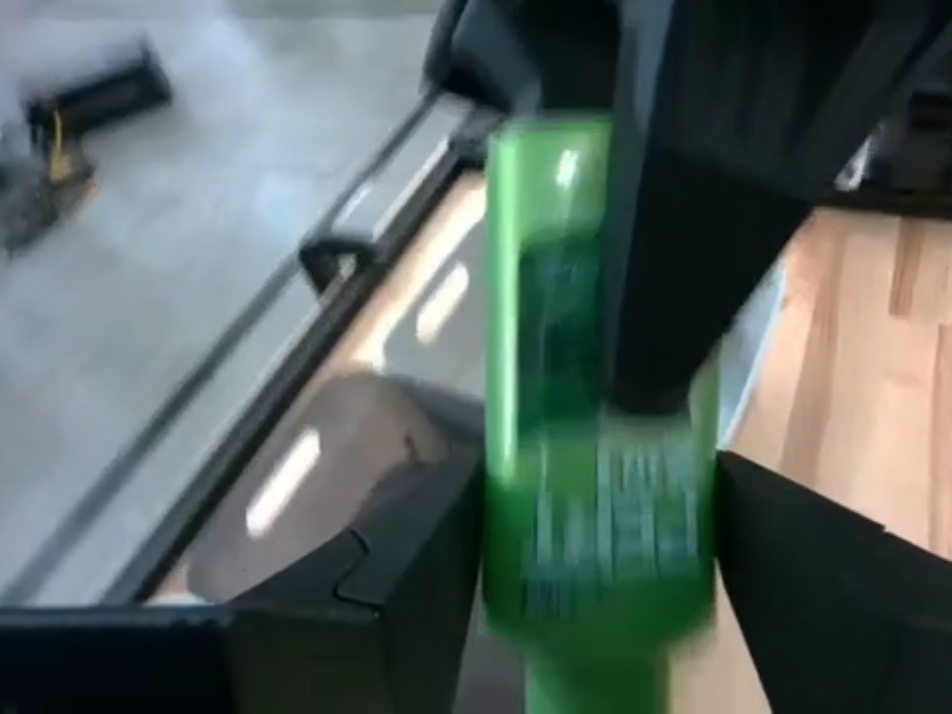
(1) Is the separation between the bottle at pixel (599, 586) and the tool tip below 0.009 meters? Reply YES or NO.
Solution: NO
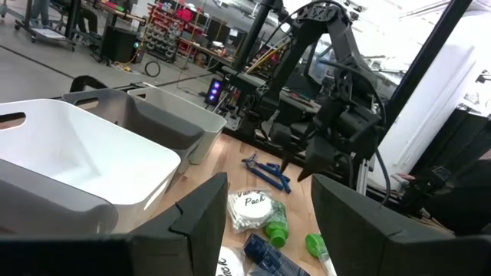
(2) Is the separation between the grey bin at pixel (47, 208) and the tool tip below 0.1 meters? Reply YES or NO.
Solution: NO
